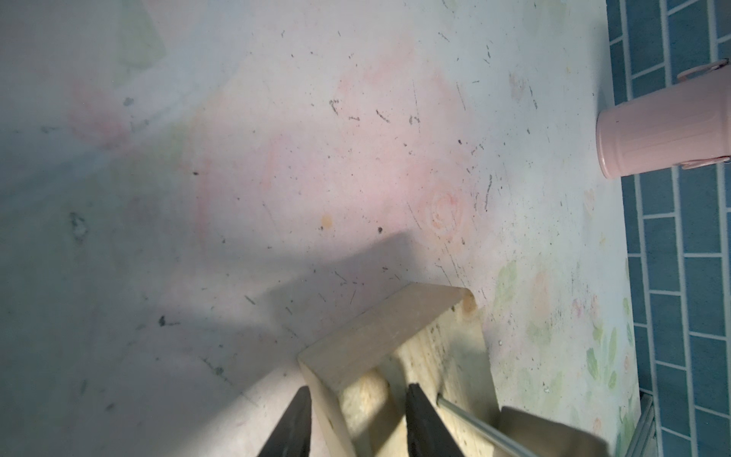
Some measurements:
- Give the lateral move that would center the gripper on the pale wooden block at [415, 340].
- Right 0.022 meters.
- For the tool to point directly at the pale wooden block at [415, 340], does it move up or down in the camera picture?
- Up.
